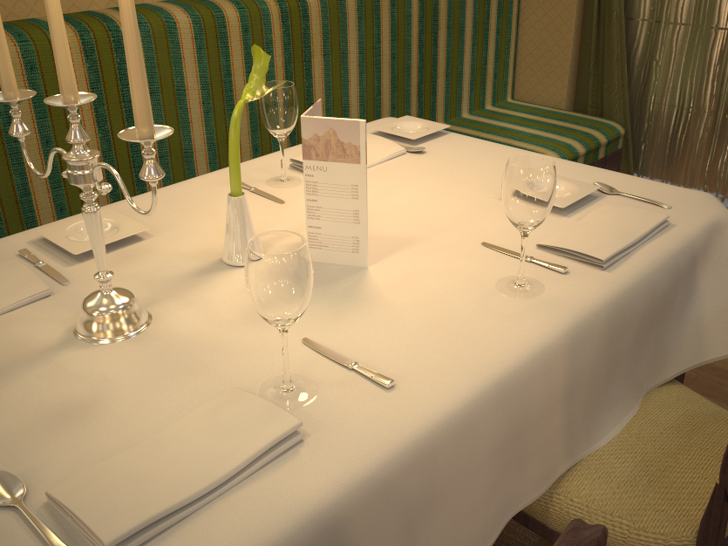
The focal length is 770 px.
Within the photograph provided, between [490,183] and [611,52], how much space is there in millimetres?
2171

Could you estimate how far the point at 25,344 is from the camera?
119 cm

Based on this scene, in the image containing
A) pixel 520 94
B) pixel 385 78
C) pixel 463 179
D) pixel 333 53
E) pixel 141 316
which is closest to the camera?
pixel 141 316

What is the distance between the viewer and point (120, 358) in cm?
115

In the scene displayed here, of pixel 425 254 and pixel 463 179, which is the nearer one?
pixel 425 254

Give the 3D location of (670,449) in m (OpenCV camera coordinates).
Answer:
(0.53, 0.31, 1.34)

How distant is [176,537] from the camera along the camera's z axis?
839 mm

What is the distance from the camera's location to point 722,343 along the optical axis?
1.56 meters

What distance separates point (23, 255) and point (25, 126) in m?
0.35

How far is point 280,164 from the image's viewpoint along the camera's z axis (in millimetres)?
1914

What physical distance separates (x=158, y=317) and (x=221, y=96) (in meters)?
1.56

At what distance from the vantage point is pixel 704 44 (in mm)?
3437

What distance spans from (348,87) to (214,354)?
83.6 inches

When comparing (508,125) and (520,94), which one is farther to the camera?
(520,94)

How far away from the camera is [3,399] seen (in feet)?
3.50

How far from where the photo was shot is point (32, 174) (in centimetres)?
226

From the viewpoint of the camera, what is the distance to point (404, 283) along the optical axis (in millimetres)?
1351

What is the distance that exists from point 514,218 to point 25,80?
5.14 feet

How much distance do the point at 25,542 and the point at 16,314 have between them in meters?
0.53

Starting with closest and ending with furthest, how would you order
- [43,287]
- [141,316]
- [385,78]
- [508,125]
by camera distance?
[141,316] → [43,287] → [385,78] → [508,125]

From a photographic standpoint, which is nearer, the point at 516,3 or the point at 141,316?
the point at 141,316

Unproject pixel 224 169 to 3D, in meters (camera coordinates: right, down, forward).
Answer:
(-0.34, -0.25, 1.88)

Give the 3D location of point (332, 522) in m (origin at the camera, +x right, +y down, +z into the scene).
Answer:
(-0.04, 0.29, 0.90)
